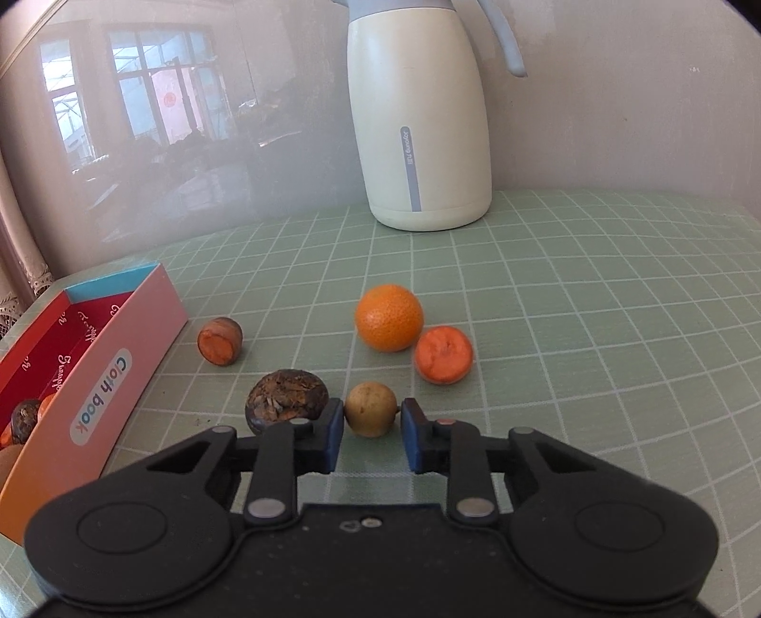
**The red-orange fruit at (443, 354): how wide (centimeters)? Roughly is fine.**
Width-wise, the red-orange fruit at (443, 354) comes in at 3 centimeters.

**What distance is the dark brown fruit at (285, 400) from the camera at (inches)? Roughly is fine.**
From the lens, the dark brown fruit at (285, 400) is about 6 inches away.

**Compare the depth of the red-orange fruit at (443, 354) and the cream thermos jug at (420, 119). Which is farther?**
Of the red-orange fruit at (443, 354) and the cream thermos jug at (420, 119), the one with the larger depth is the cream thermos jug.

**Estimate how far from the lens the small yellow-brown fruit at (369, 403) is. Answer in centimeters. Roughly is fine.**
The depth of the small yellow-brown fruit at (369, 403) is 13 centimeters.

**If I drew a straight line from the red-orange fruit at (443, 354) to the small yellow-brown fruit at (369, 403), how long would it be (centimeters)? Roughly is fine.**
distance from the red-orange fruit at (443, 354) to the small yellow-brown fruit at (369, 403) is roughly 6 centimeters

